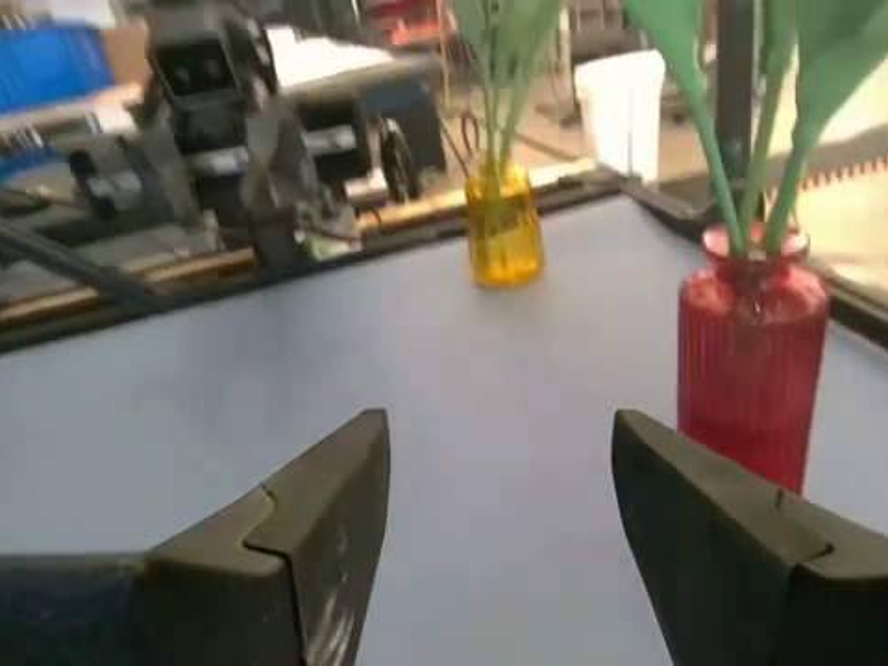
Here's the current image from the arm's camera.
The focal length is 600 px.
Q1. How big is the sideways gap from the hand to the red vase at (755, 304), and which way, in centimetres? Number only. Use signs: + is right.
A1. 9.8

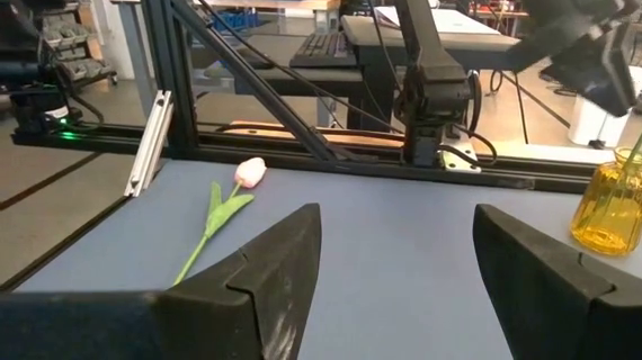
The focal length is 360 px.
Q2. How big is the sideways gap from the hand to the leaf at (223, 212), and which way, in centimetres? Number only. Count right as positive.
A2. -17.1

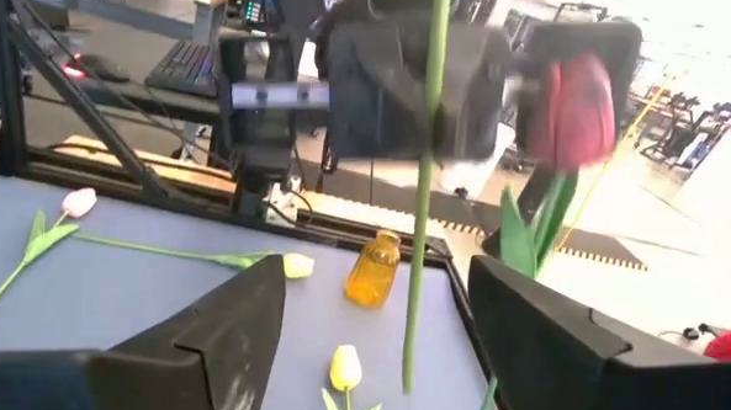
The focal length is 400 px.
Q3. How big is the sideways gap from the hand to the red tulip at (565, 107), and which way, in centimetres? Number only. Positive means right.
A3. 8.6

